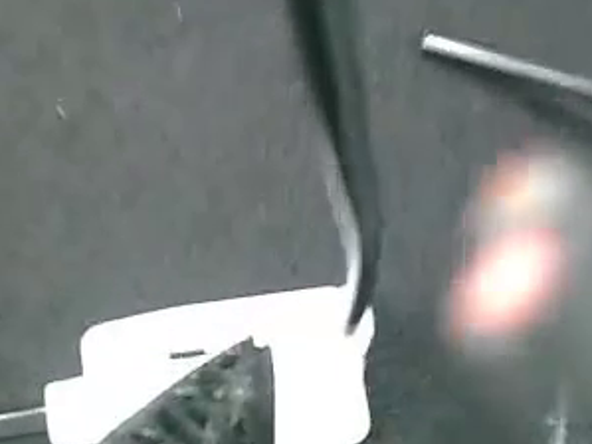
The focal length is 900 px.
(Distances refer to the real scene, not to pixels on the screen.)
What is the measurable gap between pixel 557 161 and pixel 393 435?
7.1 cm

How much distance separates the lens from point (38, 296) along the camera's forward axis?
7.17 inches

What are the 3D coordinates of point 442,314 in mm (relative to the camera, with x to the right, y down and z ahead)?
(31, 19, 187)

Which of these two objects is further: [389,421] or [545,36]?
[545,36]

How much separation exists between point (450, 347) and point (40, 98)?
100 mm

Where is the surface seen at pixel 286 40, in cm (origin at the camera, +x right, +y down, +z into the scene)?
(-0.2, -4.0, 20.0)

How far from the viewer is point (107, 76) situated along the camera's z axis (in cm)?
19.5

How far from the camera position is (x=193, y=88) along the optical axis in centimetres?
19.6

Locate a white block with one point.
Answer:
(323, 381)

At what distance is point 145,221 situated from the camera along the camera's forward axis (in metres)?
0.188

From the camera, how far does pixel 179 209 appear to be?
0.189 metres

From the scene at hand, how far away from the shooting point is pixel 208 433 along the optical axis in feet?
0.345

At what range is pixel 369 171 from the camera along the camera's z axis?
19.4cm

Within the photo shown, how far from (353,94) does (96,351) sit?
0.077 metres

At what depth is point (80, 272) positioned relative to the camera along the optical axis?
0.184 metres

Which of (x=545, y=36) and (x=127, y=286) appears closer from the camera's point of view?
(x=127, y=286)

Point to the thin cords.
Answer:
(589,94)

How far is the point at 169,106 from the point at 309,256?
1.73 inches

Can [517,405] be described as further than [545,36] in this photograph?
No
